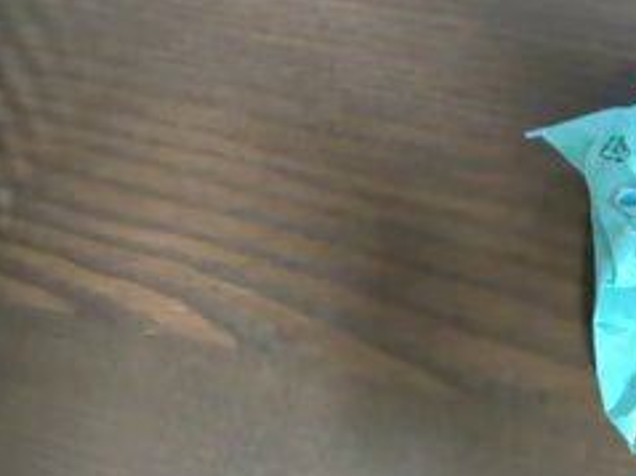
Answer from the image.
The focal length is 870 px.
How far apart, point to point, are the surface at 395,333 and the surface at 341,267? Give it in mm. Roughly is fine. Number only. 30
In three-dimensional space, how far apart are the surface at 467,38 and the surface at 254,115? Give it in mm. Roughly is fine. Number only. 85
The surface at 517,307 — depth? Give it in mm. Roughly is fine. Number only. 292
